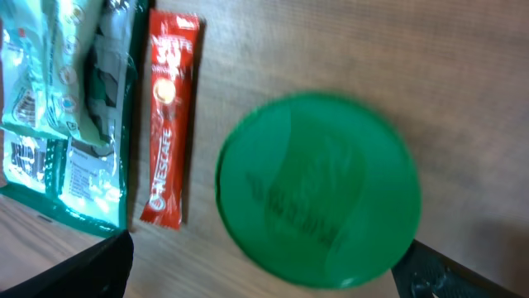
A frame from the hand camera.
- Once the picture is given a quarter turn to the right, is the green glove package located at 67,173 positioned lower or higher than the packet located at 175,27?
= higher
- Turn the picture a quarter turn clockwise: would the packet located at 175,27 be above or below the green glove package located at 67,173?
= below
